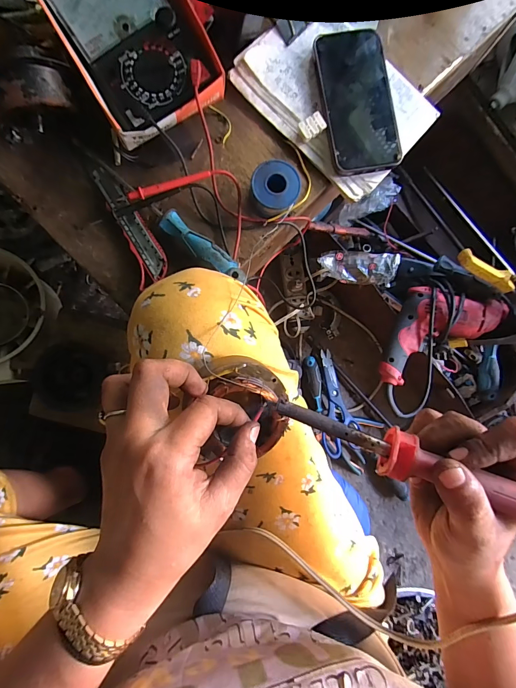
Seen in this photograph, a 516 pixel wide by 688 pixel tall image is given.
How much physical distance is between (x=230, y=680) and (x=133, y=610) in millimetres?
71

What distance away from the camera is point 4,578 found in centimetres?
29.5

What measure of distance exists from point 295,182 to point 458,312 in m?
0.360

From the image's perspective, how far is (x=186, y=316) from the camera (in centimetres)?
26.2

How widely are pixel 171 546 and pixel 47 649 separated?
10.0 cm

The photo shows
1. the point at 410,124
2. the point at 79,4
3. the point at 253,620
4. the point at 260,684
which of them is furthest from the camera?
the point at 410,124

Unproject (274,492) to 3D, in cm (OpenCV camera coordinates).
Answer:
(1.5, 13.4, 30.3)

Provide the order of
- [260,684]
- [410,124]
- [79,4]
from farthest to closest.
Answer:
[410,124] > [79,4] > [260,684]

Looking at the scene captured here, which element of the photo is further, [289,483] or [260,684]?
[289,483]

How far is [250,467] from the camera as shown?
210mm

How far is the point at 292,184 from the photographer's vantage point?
1.210 ft

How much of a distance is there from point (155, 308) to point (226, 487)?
14.6 cm

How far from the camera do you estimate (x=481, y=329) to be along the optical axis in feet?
1.860

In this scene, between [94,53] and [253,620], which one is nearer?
[253,620]

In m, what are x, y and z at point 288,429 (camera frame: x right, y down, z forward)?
(0.028, 0.078, 0.307)

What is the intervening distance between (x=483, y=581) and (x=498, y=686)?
9.5 centimetres

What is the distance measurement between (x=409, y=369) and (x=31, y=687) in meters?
0.699

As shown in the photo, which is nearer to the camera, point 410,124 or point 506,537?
point 506,537

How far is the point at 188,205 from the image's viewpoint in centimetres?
39.1

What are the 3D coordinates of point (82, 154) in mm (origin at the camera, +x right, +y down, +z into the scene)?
(-197, -213, 380)

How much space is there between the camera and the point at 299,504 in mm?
317

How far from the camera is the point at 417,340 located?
0.569 meters

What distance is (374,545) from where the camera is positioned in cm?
40.8
